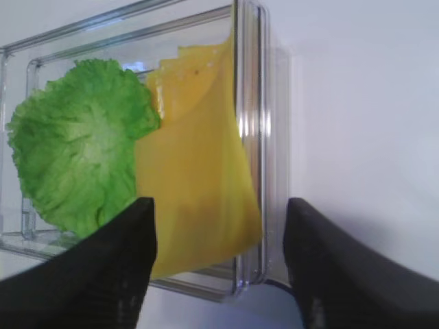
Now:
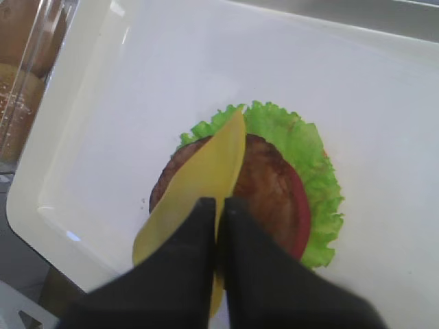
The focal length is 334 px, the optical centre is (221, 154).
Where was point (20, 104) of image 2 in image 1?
out of view
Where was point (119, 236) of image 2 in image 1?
out of view
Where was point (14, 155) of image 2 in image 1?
out of view
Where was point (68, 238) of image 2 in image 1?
out of view
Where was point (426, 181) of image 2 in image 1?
out of view
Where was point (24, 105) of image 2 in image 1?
out of view
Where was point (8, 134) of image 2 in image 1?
out of view
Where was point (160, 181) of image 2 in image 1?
out of view
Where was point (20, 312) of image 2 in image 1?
out of view
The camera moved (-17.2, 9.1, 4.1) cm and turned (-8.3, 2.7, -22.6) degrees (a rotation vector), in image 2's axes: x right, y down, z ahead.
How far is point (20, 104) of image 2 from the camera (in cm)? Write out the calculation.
Match in image 1: out of view, so can't triangulate
Depth ≈ 29.6 cm
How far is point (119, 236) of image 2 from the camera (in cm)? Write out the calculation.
Match in image 1: out of view, so can't triangulate
Depth ≈ 27.2 cm
